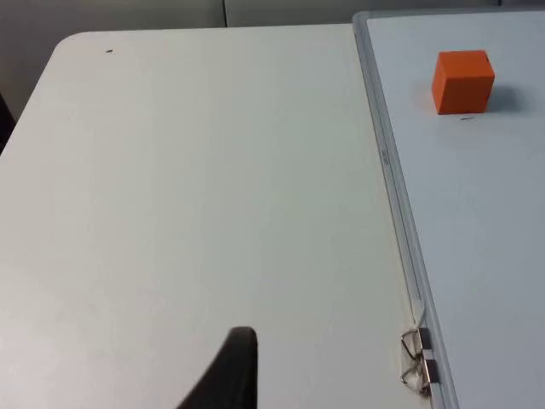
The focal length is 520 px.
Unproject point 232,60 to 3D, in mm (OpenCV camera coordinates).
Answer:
(-55, -198, 680)

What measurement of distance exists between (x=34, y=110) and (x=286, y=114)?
0.984ft

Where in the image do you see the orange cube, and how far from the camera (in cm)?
(461, 81), 54.5 cm

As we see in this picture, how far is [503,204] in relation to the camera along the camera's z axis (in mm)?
497

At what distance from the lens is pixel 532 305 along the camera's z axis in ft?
1.40

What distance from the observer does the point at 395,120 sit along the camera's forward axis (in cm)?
58.1

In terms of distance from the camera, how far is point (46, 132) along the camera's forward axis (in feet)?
1.96

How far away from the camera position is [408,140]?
0.56 metres

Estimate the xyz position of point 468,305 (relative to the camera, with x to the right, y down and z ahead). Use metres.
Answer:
(0.158, 0.075, 0.430)

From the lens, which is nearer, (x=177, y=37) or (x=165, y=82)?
(x=165, y=82)

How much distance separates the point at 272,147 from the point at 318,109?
0.272ft

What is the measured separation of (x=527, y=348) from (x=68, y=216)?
1.386ft

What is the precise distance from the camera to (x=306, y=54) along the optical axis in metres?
0.68

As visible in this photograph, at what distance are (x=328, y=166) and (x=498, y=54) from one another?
287mm

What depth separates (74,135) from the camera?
1.946ft

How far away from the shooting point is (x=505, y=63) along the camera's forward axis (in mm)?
640

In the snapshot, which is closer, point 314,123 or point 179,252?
point 179,252

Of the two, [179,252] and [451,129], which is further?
[451,129]
